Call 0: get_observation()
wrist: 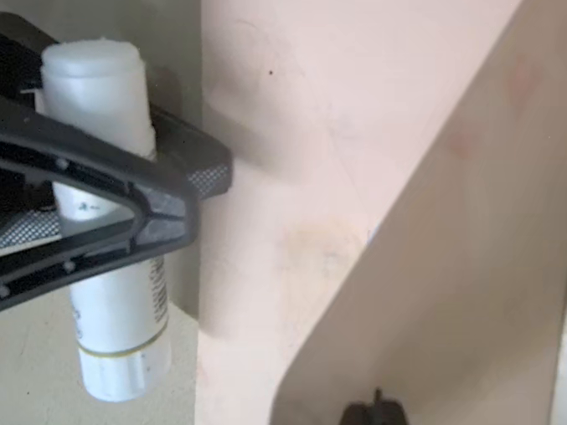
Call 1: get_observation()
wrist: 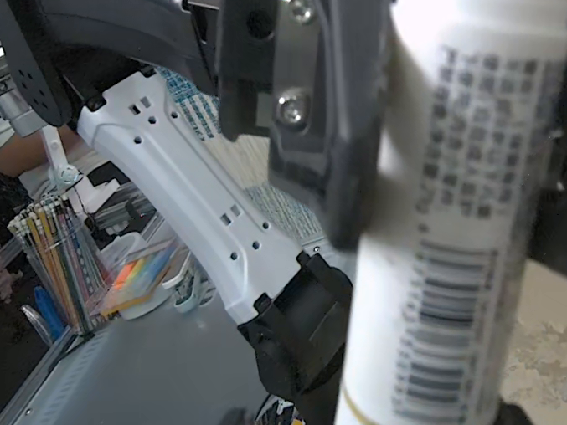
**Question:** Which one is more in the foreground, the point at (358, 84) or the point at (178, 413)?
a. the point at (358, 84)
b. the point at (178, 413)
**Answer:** a.

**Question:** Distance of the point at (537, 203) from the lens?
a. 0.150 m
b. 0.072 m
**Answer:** b.

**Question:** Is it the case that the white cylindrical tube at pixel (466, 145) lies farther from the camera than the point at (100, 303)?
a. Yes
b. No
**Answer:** b.

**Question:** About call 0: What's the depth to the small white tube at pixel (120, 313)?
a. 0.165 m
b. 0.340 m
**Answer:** a.

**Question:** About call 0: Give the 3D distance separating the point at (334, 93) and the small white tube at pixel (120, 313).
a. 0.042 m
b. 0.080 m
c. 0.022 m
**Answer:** b.

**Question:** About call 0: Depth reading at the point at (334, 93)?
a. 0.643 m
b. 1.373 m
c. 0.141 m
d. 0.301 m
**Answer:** c.

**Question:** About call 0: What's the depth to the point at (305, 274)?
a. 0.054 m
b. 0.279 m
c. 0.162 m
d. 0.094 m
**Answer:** c.

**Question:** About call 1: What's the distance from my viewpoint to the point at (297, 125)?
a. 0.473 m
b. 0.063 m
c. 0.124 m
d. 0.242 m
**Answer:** c.

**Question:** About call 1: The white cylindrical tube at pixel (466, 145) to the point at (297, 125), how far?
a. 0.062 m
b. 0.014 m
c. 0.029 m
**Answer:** a.

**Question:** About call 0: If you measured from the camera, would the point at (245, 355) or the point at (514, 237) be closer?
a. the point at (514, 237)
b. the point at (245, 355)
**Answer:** a.

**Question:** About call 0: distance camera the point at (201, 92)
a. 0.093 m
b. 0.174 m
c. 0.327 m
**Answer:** b.

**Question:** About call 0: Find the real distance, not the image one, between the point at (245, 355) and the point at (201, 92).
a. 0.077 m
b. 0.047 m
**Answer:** a.

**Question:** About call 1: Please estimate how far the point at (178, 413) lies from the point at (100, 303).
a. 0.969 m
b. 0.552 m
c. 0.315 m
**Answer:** c.

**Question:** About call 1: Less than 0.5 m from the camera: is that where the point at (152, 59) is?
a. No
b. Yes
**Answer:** b.

